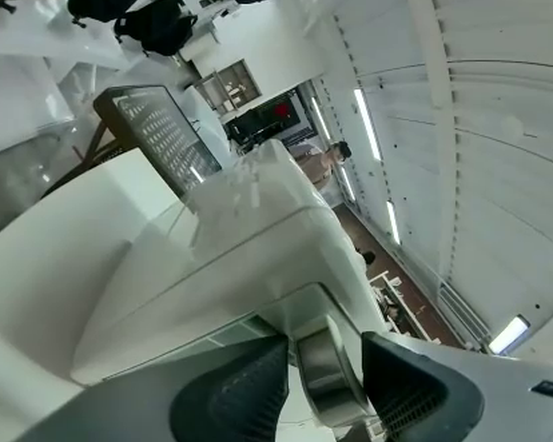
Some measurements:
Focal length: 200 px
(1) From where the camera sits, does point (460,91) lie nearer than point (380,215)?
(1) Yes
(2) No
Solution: (1) Yes
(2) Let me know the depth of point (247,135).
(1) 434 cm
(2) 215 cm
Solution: (1) 434 cm
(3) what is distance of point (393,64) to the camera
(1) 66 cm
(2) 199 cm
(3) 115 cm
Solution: (2) 199 cm
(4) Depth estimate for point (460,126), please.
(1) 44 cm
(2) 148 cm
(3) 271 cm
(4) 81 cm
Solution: (2) 148 cm
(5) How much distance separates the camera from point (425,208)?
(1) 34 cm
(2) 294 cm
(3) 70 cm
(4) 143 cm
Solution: (2) 294 cm
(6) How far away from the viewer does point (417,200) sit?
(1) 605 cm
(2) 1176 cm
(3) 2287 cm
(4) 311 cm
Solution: (4) 311 cm
